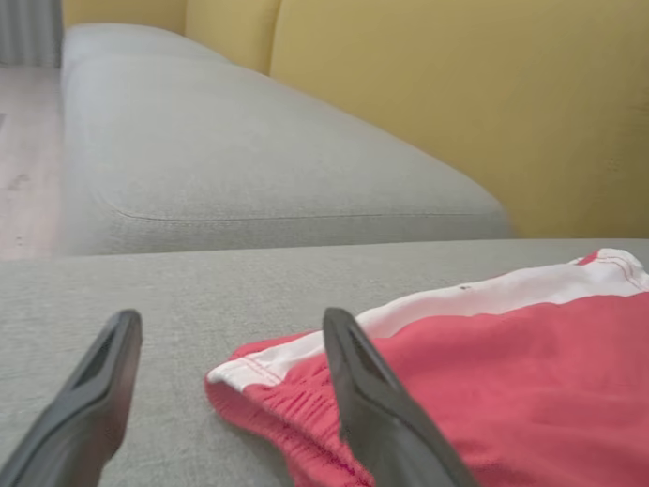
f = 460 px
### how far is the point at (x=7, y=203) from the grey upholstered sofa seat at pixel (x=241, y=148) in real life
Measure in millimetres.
900 mm

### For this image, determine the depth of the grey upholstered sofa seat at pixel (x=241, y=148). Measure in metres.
0.568 m

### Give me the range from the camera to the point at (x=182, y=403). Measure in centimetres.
16.7 cm

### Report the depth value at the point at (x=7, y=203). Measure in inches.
43.0 in

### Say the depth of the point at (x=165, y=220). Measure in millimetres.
432 mm

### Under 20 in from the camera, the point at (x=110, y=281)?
Yes

